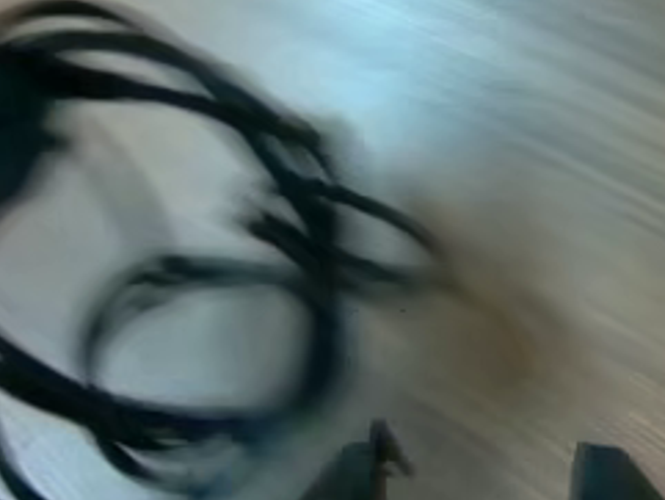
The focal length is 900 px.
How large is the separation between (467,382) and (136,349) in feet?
0.514

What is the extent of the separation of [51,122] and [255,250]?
156 mm

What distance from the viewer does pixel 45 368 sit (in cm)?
44.6

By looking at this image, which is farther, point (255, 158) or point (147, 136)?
point (147, 136)

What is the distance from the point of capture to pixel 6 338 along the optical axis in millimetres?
461

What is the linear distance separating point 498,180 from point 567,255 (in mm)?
42

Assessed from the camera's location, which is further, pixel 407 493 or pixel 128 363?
pixel 128 363

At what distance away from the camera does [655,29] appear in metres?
0.333

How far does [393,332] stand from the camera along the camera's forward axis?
367 mm

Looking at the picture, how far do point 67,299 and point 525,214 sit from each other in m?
0.223

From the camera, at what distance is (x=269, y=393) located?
0.390 metres

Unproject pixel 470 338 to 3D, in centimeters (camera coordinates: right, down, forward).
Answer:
(5.5, 3.4, 35.1)

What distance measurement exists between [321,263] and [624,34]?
158 mm

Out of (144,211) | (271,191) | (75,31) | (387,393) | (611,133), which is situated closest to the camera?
(611,133)

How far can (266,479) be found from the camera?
384mm

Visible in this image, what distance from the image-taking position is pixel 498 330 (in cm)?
34.6

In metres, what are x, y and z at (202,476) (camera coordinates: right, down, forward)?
(-0.051, 0.093, 0.399)

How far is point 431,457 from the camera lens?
35.2cm

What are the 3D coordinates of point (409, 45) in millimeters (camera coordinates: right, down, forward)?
(34, -89, 383)

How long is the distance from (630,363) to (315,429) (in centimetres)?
13.1

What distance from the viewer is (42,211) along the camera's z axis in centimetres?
46.4

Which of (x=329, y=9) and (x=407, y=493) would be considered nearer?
(x=407, y=493)

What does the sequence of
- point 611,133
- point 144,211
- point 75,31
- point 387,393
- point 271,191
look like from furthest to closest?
point 75,31, point 144,211, point 271,191, point 387,393, point 611,133
